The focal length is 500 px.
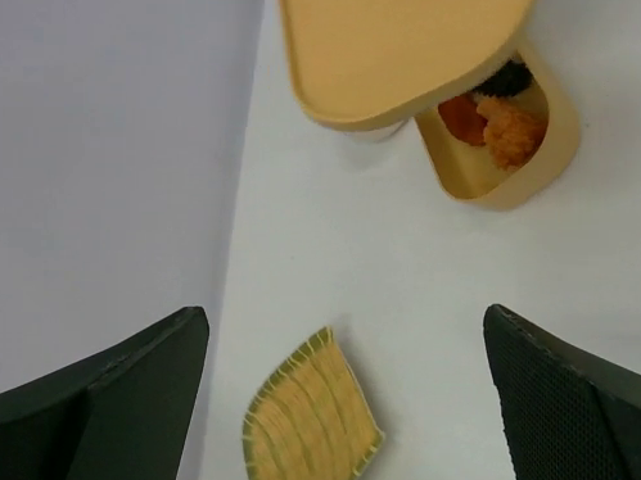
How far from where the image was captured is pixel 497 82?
0.376m

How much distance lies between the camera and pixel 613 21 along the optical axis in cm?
33.0

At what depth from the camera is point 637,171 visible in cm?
30.2

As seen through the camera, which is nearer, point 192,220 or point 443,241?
point 443,241

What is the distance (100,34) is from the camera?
0.685 m

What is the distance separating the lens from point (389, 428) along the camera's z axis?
0.440m

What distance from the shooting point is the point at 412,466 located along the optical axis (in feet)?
1.355

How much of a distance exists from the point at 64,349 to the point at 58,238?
0.143 meters

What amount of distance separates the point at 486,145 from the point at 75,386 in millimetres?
366

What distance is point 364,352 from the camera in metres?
0.483

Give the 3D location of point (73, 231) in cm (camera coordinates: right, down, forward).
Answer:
(-31.8, -1.1, 65.7)

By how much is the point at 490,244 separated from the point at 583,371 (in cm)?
30.8

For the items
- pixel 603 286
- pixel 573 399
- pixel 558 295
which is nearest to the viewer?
pixel 573 399

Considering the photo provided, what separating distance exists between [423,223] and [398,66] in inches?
10.62

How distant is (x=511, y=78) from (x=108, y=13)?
0.568m

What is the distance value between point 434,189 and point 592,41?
0.162m

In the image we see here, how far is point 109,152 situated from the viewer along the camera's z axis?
0.686 metres

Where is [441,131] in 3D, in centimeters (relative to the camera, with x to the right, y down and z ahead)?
(10.4, -9.3, 43.1)

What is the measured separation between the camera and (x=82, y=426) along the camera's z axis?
0.275 ft

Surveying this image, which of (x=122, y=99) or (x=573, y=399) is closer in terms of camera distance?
(x=573, y=399)

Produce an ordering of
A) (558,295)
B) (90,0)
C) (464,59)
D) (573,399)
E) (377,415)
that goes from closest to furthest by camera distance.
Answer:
(573,399), (464,59), (558,295), (377,415), (90,0)

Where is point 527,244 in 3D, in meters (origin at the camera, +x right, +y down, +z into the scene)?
(0.150, 0.003, 0.358)

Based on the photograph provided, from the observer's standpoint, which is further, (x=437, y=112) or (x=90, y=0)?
(x=90, y=0)
